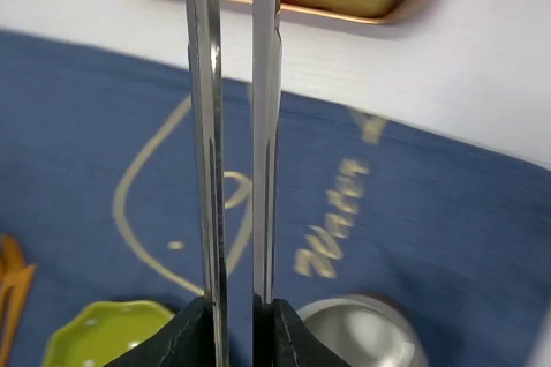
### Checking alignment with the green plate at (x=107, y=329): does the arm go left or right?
left

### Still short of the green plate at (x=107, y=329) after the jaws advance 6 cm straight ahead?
Yep

